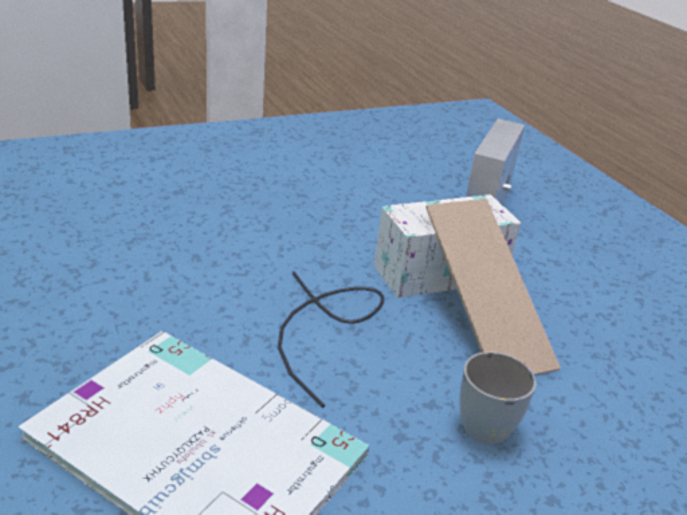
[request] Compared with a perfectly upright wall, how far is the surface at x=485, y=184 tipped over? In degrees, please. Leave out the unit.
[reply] 0
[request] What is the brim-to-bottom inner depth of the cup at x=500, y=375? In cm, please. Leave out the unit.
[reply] 4.5
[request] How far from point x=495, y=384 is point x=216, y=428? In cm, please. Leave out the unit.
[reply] 20.5
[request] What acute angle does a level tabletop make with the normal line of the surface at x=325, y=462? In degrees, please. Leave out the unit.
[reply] 90
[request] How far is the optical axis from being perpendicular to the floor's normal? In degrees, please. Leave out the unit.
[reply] 33
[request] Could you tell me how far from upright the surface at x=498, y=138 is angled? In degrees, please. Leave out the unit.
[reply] 90
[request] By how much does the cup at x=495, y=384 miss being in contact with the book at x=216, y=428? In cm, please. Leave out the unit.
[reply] 7.2
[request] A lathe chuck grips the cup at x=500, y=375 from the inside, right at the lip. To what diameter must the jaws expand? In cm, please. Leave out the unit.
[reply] 4.7
